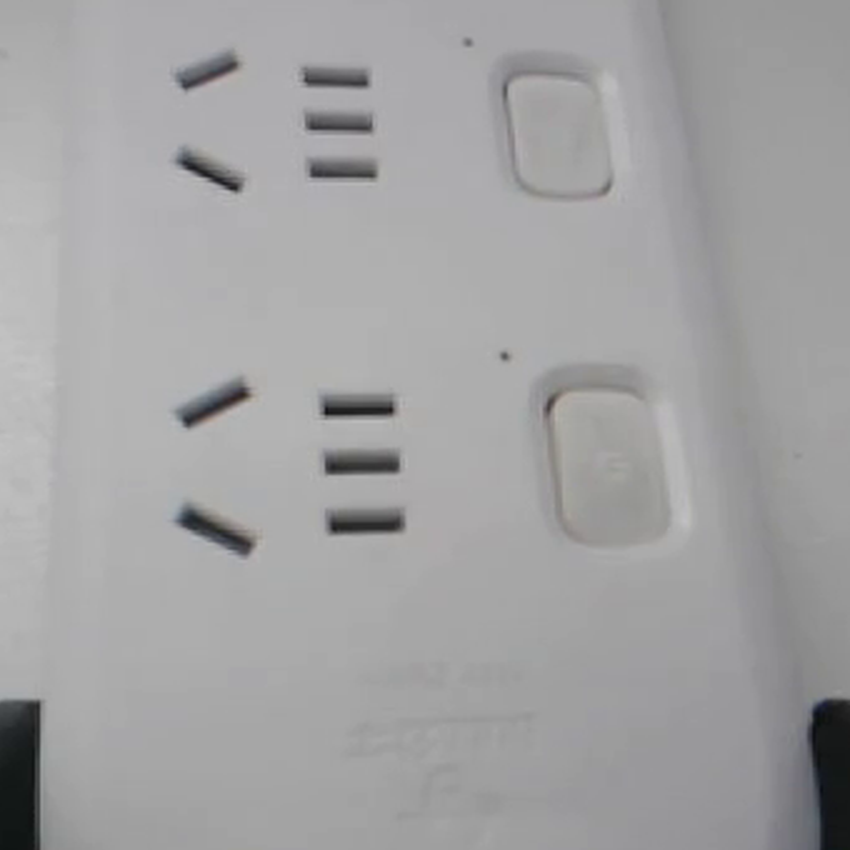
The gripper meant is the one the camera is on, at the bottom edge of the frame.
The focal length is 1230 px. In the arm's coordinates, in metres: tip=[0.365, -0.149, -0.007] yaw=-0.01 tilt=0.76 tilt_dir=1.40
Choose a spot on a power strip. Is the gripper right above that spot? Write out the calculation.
Power strip: at (423, 716)
Going straight down, the gripper lands at: (440, 839)
Offset right in the image ≈ -0.003 m
Offset up in the image ≈ 0.010 m
Image right, in the arm's axes = (cos(yaw), sin(yaw)) = (cos(-0.01), sin(-0.01)) = (1.000, -0.010)
Image up, in the arm's axes = (-sin(yaw), cos(yaw)) = (0.010, 1.000)
Move = offset right * image right + offset up * image up = -0.003 * (1.000, -0.010) + 0.010 * (0.010, 1.000) = (-0.003, 0.010) m
Goal = tip + move = (0.365, -0.149) + (-0.003, 0.010) = (0.362, -0.139) m
Distance to move = sqrt((-0.003)^2 + 0.010^2) = 0.010 m
Lined up (within 0.02 m)? 0.010 < 0.02, so yes
